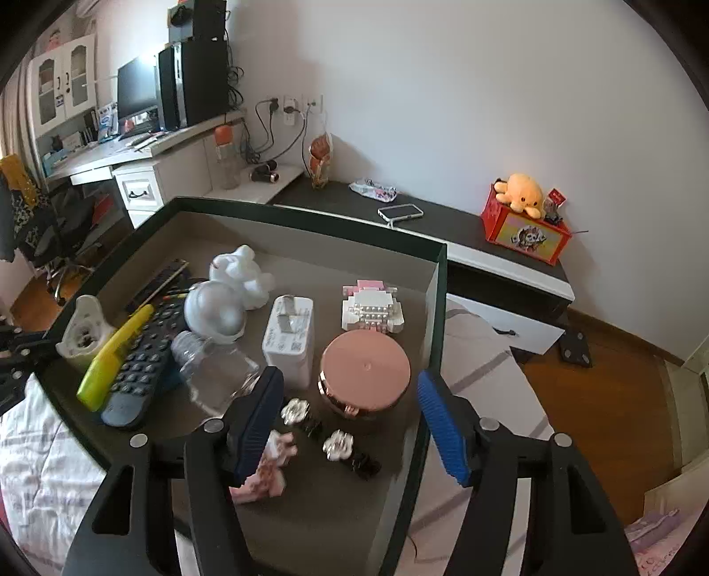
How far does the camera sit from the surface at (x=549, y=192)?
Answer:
33.1 inches
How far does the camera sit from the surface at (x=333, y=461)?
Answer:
5.5 inches
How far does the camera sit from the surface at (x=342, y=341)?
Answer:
5.5 inches
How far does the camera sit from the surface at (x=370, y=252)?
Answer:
8.9 inches
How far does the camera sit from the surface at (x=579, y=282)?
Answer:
41.4 inches
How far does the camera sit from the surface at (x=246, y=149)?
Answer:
40.9 inches
